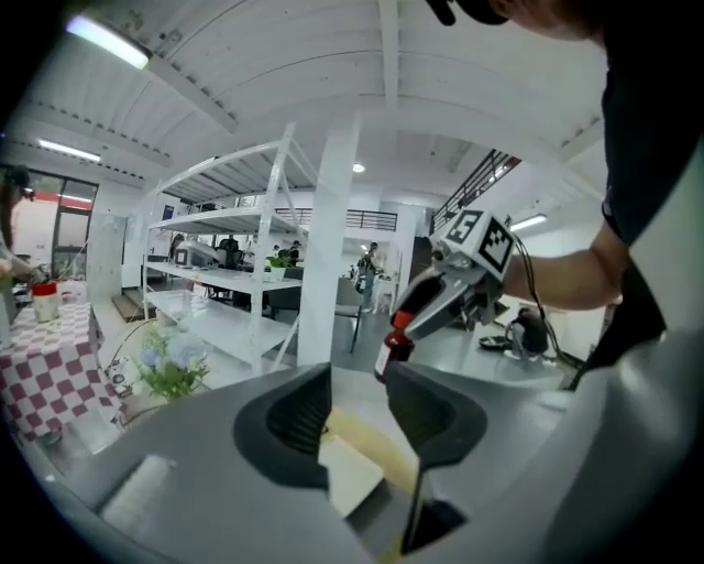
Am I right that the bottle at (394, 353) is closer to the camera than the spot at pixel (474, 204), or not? Yes.
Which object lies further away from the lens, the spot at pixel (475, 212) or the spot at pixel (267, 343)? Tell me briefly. The spot at pixel (267, 343), I'd say.
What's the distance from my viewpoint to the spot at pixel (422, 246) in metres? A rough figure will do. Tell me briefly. I'd estimate 6.0 m.
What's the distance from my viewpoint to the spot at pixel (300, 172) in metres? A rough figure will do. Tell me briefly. About 1.1 m.
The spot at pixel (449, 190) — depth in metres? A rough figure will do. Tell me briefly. Its depth is about 6.1 m.
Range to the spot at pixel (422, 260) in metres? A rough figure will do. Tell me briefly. It's 5.1 m away.
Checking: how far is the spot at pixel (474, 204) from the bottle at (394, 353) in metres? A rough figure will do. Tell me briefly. I'd say 4.2 m.
